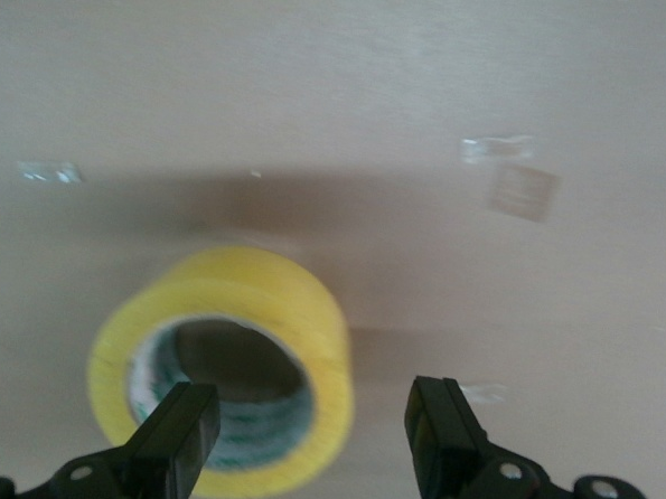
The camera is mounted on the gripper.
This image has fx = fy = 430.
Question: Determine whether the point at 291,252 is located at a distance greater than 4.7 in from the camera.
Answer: yes

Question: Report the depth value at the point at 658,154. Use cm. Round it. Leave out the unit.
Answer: 20

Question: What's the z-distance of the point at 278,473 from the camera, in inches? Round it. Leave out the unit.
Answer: 7

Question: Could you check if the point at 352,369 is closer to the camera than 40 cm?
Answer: yes

